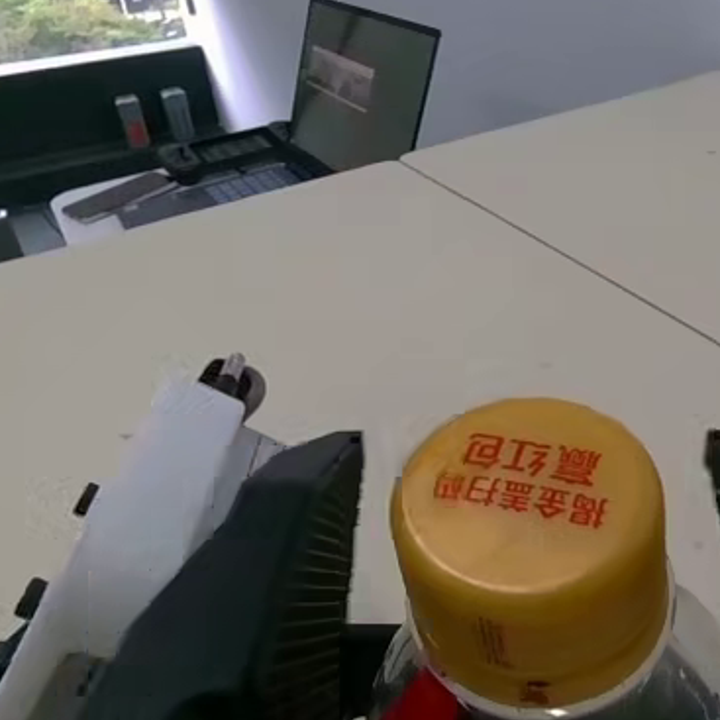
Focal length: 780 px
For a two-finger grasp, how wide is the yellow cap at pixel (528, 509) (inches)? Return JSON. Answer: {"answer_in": 1.1}
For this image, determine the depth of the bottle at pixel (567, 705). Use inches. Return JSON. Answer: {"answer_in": 3.2}
